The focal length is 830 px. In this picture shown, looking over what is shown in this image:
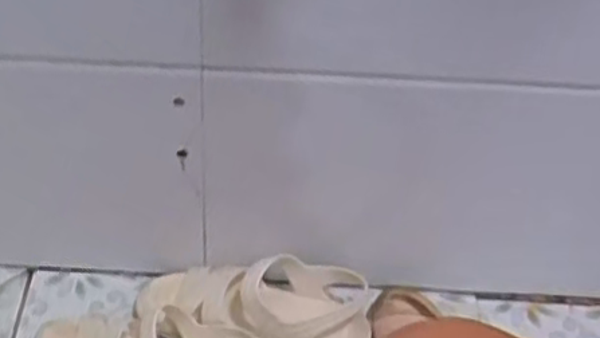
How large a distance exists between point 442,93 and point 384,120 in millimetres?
59

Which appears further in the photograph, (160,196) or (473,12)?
(160,196)

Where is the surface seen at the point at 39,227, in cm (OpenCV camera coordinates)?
(-29.8, 6.7, 92.7)

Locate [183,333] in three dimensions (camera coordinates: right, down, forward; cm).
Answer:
(-11.9, 16.8, 83.8)

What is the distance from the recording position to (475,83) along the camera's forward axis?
752 mm

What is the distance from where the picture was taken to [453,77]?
75.1 centimetres

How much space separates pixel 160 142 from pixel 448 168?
286mm

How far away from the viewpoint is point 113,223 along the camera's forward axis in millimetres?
909

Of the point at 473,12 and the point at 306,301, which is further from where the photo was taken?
the point at 306,301

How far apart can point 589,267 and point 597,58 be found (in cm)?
28.1

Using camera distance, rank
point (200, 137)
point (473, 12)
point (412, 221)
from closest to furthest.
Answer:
point (473, 12)
point (200, 137)
point (412, 221)

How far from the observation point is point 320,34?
721mm

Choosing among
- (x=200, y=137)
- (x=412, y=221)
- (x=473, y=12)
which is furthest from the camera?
(x=412, y=221)

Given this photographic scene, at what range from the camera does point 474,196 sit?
867mm

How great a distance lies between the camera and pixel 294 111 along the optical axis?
0.778 metres

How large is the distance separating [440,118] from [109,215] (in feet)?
1.230

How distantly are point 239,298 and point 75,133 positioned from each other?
252 mm

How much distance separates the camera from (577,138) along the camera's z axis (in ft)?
2.640

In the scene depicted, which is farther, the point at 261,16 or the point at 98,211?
the point at 98,211

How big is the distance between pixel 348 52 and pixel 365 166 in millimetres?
141

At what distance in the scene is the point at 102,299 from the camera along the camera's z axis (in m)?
0.926

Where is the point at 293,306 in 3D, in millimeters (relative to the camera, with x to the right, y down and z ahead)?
(-8, 153, 925)

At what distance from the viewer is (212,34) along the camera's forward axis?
0.714 meters
